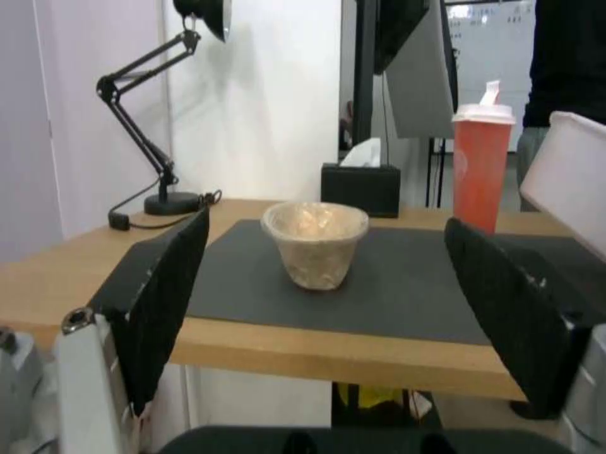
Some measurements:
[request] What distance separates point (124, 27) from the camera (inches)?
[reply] 35.6 inches
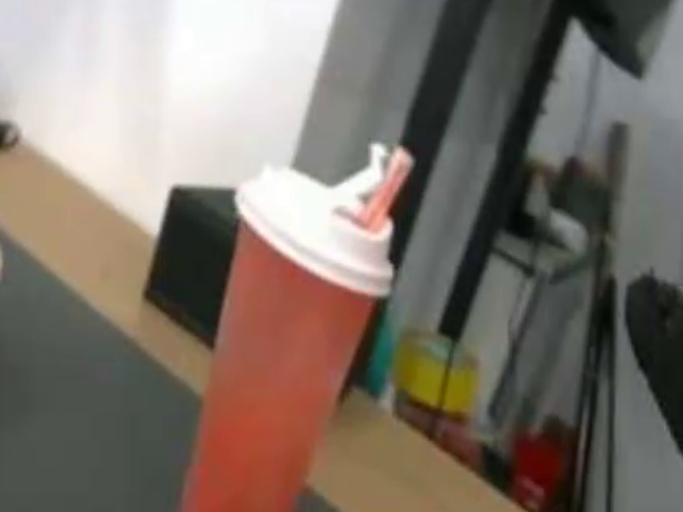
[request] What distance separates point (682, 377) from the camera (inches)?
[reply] 4.7 inches
